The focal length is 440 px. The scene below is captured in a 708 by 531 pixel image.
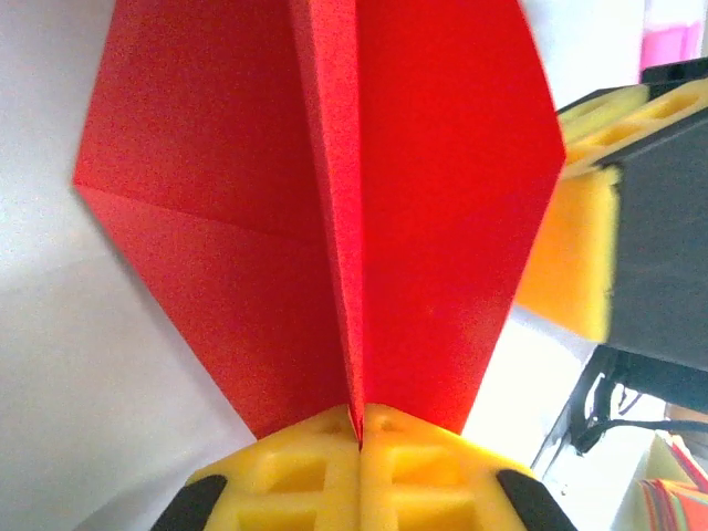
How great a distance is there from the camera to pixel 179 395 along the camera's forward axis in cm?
8.7

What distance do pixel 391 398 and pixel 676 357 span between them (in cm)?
5.8

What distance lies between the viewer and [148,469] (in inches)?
3.35

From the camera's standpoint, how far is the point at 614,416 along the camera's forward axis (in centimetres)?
35.6

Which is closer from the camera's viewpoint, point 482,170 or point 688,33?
point 482,170

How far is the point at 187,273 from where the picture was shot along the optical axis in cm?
7.9

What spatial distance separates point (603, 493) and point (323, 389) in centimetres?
50.1

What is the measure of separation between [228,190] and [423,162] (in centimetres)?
3.4

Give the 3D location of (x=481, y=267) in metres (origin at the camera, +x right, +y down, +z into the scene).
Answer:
(0.024, 0.000, 0.081)

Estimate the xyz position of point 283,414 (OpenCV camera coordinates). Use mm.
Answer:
(-15, 32, 92)

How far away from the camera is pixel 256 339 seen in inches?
3.39

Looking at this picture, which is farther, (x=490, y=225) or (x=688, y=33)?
(x=688, y=33)

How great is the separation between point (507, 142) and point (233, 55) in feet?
0.155

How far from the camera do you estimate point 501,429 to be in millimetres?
217

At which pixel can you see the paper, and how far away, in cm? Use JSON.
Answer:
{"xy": [443, 221], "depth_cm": 7.9}

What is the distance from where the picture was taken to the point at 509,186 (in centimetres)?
7.6

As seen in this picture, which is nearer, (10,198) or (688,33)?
(10,198)

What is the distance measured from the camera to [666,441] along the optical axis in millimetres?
632
